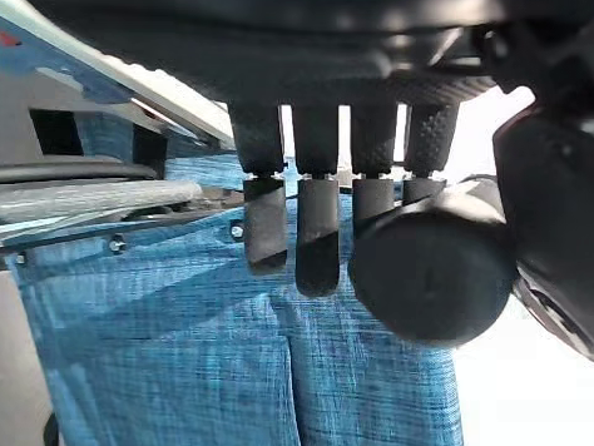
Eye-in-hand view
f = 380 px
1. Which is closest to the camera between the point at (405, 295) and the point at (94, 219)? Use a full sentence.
Of the point at (405, 295) and the point at (94, 219), the camera is closer to the point at (405, 295).
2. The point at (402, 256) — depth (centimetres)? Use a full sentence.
Along the camera's viewing axis, the point at (402, 256) is 7.7 cm out.
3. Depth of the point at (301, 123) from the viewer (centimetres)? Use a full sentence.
The point at (301, 123) appears at a camera distance of 11.3 cm.
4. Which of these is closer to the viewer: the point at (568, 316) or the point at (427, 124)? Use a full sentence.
In the comparison between the point at (568, 316) and the point at (427, 124), the closer to the camera is the point at (568, 316).
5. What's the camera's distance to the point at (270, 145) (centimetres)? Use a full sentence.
The depth of the point at (270, 145) is 12.0 cm.
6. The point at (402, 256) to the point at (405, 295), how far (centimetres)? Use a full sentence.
The distance from the point at (402, 256) to the point at (405, 295) is 0.8 cm.
